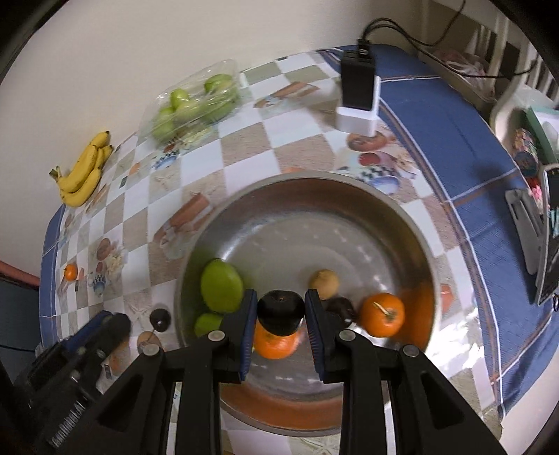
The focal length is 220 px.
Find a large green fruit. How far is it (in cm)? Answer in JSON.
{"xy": [222, 288], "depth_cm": 18.0}
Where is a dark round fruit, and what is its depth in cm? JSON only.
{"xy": [280, 310], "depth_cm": 11.3}
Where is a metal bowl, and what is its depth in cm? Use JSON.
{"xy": [290, 226], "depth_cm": 21.2}
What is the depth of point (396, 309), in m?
0.141
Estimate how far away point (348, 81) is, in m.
0.170
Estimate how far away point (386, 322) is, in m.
0.139
